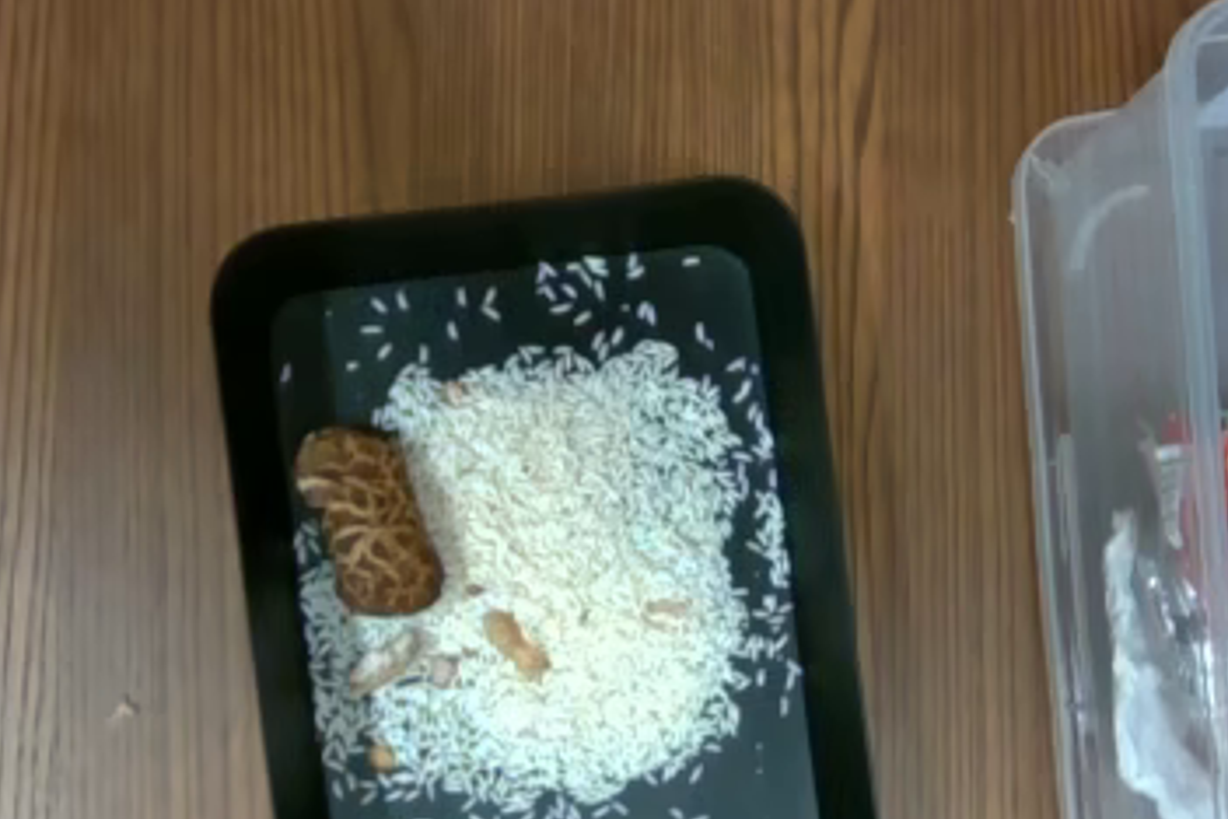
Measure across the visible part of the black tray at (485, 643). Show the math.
Actual size ≈ 20.3 cm
Opposite edges: (256, 672), (846, 598)
Size in the image = √((846 − 256)² + (672 − 598)²) = 595 px
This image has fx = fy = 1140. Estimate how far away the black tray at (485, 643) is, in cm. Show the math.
Depth = focal length × actual size ÷ size in the image = 1140 × 20.3 ÷ 595 = 38.9 cm
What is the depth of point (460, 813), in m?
0.388
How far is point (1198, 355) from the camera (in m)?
0.295
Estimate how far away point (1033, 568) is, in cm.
40.4
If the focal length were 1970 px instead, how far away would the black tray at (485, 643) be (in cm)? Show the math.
Depth = focal length × actual size ÷ size in the image = 1970 × 20.3 ÷ 595 = 67.2 cm
